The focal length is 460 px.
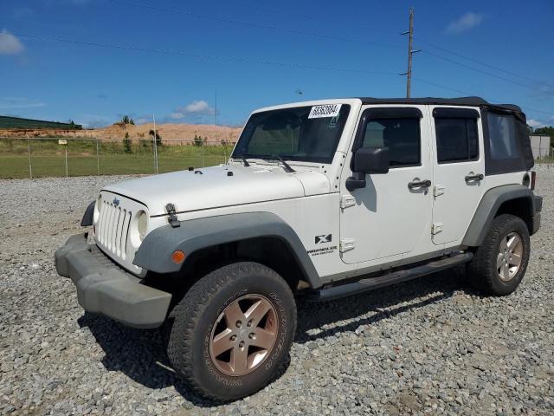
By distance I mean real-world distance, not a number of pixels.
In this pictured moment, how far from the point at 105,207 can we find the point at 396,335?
9.06 ft

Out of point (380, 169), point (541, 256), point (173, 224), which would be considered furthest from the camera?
point (541, 256)

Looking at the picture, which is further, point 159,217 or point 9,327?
point 9,327

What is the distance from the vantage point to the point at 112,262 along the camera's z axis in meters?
3.52

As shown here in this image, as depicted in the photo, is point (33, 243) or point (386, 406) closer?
point (386, 406)

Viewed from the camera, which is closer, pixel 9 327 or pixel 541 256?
pixel 9 327

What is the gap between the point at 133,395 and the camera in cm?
317

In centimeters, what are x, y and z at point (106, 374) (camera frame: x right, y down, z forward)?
(-128, 125, 344)

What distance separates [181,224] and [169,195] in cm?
27

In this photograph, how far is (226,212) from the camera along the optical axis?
3119 millimetres

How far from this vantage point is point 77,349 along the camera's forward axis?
3.80 m

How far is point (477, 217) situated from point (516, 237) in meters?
0.78

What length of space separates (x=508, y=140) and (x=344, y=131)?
256 cm

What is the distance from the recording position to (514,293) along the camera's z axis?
204 inches

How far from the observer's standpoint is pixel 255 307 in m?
3.12

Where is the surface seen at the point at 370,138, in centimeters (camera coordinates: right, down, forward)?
(78, -58, 383)

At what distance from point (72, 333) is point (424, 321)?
3.28m

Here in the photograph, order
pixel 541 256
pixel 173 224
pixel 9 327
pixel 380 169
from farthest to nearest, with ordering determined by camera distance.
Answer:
pixel 541 256 → pixel 9 327 → pixel 380 169 → pixel 173 224

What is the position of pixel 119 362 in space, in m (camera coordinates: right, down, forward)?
(-1.24, 1.22, 3.62)

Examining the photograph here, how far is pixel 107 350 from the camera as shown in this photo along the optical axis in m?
3.82

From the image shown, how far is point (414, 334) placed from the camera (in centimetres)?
414

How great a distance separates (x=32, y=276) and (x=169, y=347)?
3.43m

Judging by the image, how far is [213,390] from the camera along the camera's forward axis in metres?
2.96
